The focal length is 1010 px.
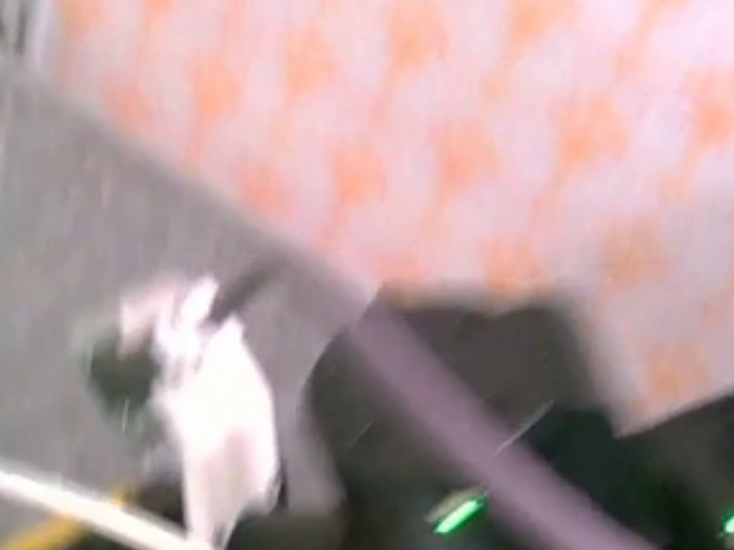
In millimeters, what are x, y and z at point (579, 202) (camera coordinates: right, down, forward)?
(151, -51, 712)

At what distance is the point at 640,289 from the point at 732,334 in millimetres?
70

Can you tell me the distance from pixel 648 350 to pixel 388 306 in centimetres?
52.5

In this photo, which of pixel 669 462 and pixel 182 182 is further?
pixel 182 182

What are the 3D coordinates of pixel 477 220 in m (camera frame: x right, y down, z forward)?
(0.083, -0.040, 0.755)

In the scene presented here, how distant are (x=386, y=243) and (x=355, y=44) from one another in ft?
0.51

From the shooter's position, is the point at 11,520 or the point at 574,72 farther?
the point at 574,72

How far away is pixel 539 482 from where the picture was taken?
0.691 ft

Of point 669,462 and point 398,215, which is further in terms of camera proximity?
point 398,215

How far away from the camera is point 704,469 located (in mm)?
262

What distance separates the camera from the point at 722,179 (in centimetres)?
66.0

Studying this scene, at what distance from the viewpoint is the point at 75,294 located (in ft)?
2.02

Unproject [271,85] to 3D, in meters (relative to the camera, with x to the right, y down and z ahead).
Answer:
(-0.075, -0.148, 0.795)

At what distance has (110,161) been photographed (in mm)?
744

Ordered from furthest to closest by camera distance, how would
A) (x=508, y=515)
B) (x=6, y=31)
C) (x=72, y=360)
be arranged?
(x=6, y=31) > (x=72, y=360) > (x=508, y=515)

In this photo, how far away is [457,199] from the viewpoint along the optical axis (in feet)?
2.48

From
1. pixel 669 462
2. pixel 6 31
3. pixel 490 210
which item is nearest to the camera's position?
pixel 669 462

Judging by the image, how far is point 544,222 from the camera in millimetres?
731

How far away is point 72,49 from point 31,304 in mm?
353

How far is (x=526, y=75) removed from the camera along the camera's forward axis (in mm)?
695

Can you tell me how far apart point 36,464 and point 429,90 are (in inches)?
15.21

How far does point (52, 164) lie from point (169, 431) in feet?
1.57

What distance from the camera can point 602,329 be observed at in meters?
0.74
